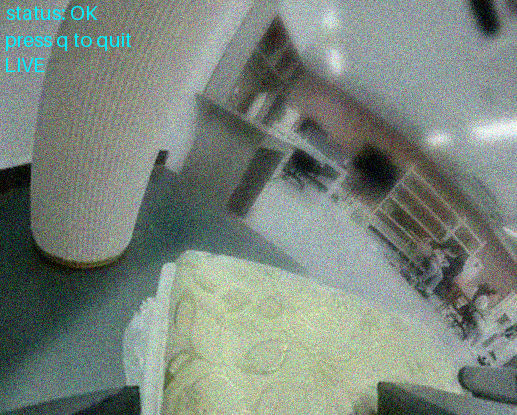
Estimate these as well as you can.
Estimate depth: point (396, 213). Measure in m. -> 5.41m.
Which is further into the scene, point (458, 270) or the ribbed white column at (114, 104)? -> Point (458, 270).
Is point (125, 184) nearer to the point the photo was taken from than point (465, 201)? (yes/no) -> Yes.
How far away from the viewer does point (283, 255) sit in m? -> 1.15m.
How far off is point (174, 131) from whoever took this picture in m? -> 1.22m.
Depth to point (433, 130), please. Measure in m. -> 4.58m.
